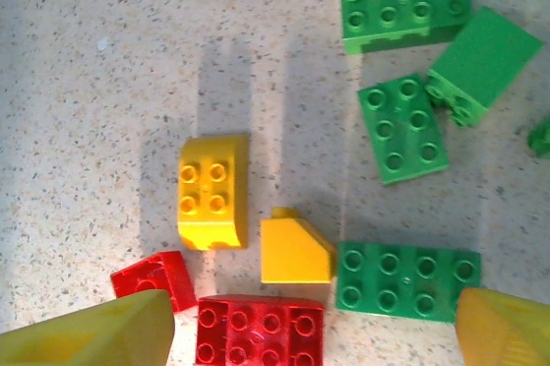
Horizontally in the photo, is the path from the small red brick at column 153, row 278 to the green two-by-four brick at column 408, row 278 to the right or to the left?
Right

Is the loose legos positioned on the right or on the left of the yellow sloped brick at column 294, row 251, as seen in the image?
Right

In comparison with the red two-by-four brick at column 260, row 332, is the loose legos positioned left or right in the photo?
Right

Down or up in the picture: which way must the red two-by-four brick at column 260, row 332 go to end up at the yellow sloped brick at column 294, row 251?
Up

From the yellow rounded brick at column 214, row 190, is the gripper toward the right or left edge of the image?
Right

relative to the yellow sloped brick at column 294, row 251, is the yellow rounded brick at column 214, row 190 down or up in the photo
Up

